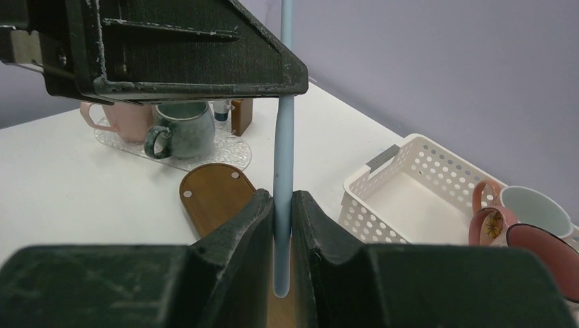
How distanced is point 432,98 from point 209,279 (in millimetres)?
630

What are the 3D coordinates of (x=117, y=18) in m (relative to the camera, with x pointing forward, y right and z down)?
(0.101, -0.059, -0.050)

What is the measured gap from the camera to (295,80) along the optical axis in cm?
12.8

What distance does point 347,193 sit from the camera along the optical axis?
0.385 m

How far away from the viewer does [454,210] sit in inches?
19.12

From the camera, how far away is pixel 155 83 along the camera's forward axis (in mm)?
109

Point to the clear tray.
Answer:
(232,154)

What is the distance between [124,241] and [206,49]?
351 millimetres

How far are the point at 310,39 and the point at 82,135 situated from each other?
0.547m

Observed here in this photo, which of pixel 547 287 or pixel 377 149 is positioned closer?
pixel 547 287

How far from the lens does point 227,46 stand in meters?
0.119

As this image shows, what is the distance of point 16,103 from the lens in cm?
54.0

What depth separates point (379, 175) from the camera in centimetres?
46.6

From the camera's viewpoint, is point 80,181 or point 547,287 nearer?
point 547,287

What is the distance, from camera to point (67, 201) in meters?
0.414

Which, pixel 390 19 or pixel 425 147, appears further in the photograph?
pixel 390 19

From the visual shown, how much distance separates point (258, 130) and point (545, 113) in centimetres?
47.9

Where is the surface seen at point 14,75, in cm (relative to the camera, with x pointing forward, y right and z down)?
(51.7, -48.3, -15.4)
